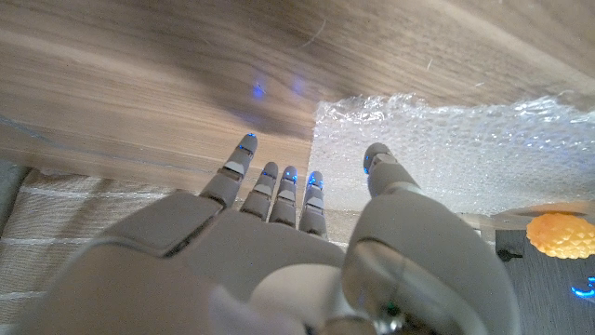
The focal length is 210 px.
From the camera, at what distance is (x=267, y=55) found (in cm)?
12.2

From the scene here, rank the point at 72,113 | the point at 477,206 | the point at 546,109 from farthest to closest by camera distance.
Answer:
the point at 477,206 > the point at 72,113 > the point at 546,109

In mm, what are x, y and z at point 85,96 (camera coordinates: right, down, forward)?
(-190, -64, 182)

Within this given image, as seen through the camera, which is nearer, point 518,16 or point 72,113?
point 518,16

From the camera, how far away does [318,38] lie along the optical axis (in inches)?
4.27

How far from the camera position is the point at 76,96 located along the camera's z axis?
184 millimetres

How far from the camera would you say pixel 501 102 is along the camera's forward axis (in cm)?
14.1

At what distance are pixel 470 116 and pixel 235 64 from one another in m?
0.175

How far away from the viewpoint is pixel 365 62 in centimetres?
12.0

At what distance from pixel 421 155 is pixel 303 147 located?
0.130 m

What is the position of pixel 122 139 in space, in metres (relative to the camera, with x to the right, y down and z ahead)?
(-0.235, -0.043, 0.271)

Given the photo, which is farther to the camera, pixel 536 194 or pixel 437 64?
pixel 536 194

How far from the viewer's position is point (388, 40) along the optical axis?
0.106m

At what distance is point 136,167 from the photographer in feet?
1.309

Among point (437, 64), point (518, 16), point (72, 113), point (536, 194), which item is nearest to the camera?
point (518, 16)

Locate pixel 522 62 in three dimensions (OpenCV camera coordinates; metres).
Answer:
(0.119, -0.055, 0.111)

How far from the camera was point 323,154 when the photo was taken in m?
0.254

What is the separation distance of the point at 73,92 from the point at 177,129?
0.080 metres

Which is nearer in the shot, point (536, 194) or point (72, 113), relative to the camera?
point (72, 113)

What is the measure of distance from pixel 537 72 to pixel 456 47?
0.054 metres

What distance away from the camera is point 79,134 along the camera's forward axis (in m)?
0.268

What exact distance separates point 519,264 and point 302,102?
239.1 cm

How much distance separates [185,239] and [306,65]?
0.110 m
